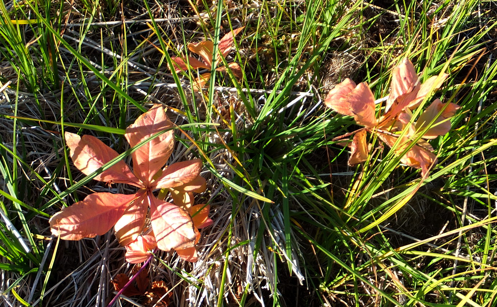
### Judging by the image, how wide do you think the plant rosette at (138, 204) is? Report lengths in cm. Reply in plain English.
The true width of the plant rosette at (138, 204) is 12.8 cm.

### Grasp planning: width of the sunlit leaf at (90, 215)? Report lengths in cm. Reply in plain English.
The sunlit leaf at (90, 215) measures 3.1 cm across.

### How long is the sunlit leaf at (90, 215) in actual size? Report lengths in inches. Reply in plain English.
A ruler laid along the sunlit leaf at (90, 215) would read about 2.9 in.

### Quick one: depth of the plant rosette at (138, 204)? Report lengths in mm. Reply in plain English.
The depth of the plant rosette at (138, 204) is 362 mm.

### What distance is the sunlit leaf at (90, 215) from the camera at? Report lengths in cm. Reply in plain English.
The depth of the sunlit leaf at (90, 215) is 34.2 cm.

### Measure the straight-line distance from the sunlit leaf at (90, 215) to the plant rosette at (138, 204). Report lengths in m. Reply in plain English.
The distance of the sunlit leaf at (90, 215) from the plant rosette at (138, 204) is about 0.039 m.

